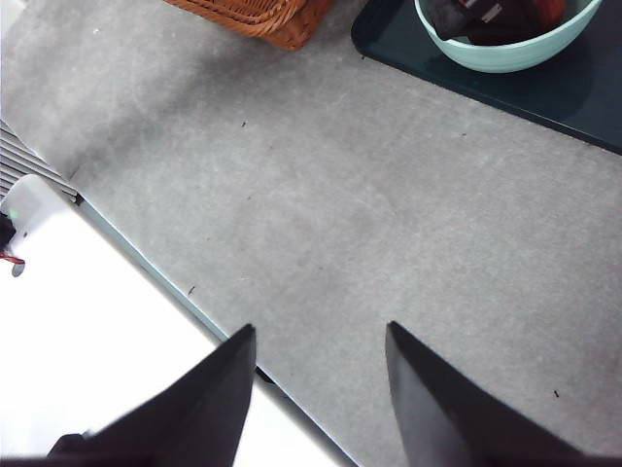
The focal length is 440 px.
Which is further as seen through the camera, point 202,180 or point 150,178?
point 150,178

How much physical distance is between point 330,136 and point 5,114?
1.572 ft

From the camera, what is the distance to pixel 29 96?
567mm

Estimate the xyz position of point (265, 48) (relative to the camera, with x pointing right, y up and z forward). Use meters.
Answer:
(-0.052, 0.179, 0.429)

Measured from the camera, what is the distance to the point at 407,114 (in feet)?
1.129

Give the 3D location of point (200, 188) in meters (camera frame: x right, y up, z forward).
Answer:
(-0.109, 0.041, 0.404)

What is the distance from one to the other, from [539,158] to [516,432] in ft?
0.871

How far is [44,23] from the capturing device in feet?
2.019

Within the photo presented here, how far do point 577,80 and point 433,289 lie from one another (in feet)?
0.566

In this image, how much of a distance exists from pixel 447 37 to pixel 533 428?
0.278 metres

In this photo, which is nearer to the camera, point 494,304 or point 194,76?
point 494,304

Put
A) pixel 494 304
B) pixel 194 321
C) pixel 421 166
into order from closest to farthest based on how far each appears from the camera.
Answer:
pixel 494 304
pixel 421 166
pixel 194 321

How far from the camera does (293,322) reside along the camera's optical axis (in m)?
0.325

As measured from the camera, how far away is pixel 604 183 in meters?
0.275

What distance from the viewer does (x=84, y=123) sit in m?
0.503

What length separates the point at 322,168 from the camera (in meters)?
0.358

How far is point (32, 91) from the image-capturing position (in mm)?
568

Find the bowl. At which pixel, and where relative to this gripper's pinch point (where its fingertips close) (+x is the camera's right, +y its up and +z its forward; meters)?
(505, 53), offset (0.115, 0.140, 0.149)
